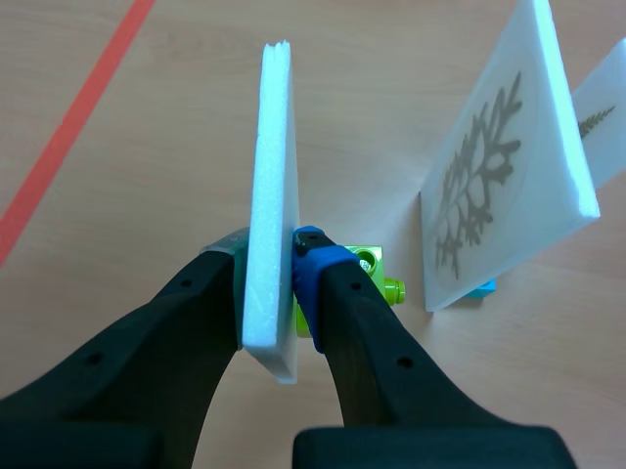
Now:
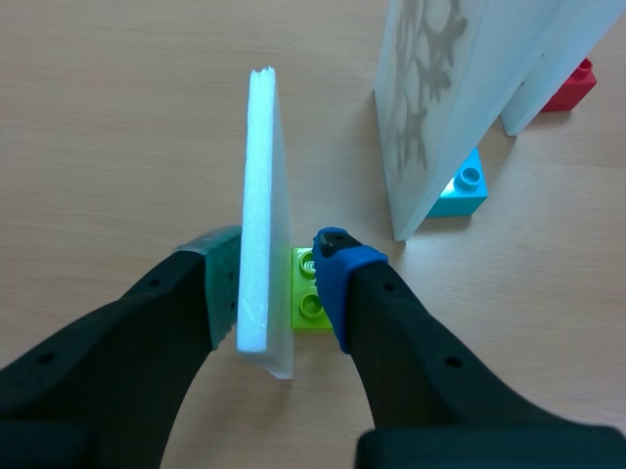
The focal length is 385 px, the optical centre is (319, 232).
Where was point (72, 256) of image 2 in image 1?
hidden
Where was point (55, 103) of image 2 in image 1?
[182, 172]
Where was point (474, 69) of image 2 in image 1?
[492, 248]
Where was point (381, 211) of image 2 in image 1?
[418, 287]
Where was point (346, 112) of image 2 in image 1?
[398, 207]
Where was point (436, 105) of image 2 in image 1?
[468, 248]
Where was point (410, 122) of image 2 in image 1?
[448, 242]
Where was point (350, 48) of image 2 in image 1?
[405, 155]
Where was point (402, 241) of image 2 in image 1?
[431, 312]
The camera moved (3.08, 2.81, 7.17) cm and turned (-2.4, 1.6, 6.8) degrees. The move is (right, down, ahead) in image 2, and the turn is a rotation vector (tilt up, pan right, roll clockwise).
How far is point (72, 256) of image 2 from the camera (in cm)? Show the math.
In image 1: hidden, so can't triangulate
Depth by eye ≈ 17.8 cm
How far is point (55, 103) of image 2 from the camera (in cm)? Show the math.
In image 1: (182, 172)
Lens distortion: small
With the camera's turn undone = (182, 172) rotated by (2.4, -1.6, -6.8) degrees = (162, 172)
Shift in x = 162 - 55 = 107 px
Pixels from centre = 162 - 319 = -157 px
Depth = (focal length · move right - pixels from centre · move ahead) / shift = (385 · 3.08 - (-157) · 7.17) / 107 = (1185.8 - (-1125.69)) / 107 = 2311.49 / 107 = 21.6 cm
